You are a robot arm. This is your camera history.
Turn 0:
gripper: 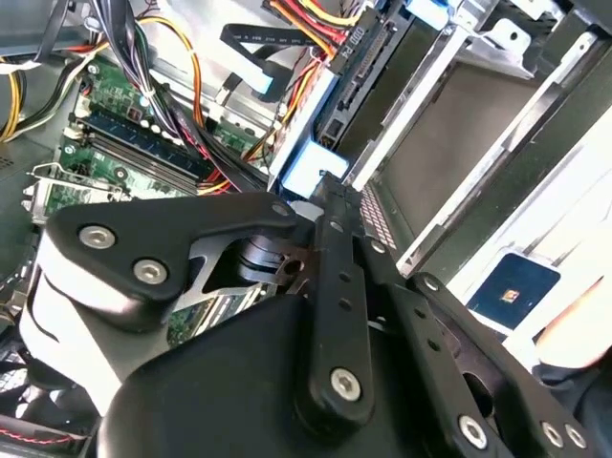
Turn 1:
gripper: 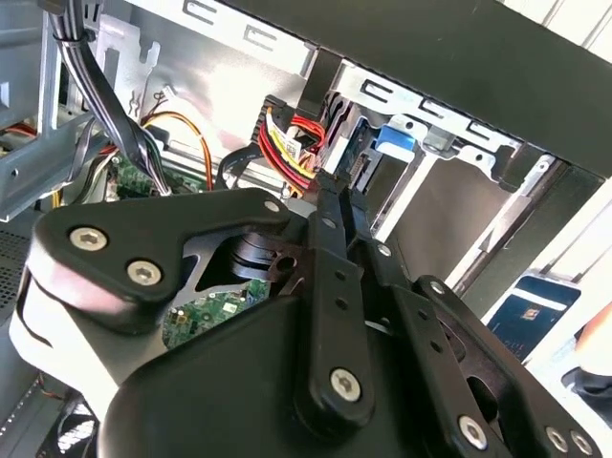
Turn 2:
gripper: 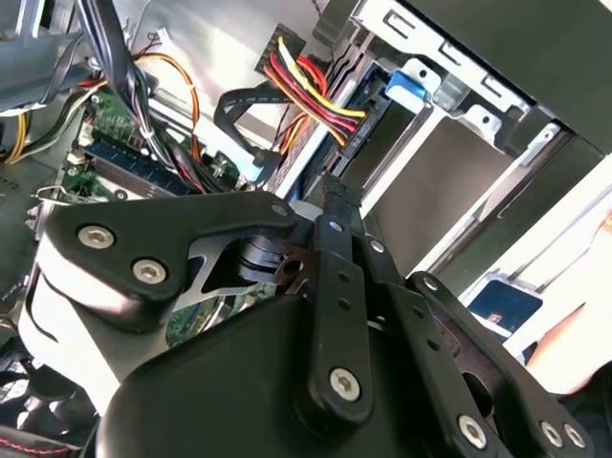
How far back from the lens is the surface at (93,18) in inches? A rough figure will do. 7
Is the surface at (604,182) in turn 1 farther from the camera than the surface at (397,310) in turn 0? yes
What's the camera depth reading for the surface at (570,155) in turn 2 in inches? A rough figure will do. 6
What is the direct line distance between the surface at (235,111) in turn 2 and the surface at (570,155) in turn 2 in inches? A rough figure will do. 8
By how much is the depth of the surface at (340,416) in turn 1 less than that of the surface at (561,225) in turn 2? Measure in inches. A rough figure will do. 12
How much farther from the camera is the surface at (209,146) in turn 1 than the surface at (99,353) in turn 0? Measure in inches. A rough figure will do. 10
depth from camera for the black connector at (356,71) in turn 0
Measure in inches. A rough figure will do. 6
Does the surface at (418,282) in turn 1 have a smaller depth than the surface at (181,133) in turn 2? yes
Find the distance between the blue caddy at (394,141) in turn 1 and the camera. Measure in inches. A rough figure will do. 6
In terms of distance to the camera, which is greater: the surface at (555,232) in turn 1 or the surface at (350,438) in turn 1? surface at (555,232) in turn 1
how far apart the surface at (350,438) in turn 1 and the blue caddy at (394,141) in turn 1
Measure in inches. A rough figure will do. 5
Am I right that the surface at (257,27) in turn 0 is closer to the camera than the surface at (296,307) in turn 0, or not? no
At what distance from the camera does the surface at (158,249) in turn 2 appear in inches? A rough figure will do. 3
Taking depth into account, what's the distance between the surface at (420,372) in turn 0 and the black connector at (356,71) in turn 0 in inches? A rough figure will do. 5
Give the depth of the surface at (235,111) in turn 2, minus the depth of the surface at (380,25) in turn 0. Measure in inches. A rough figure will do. 4
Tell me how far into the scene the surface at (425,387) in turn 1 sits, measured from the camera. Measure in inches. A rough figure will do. 3
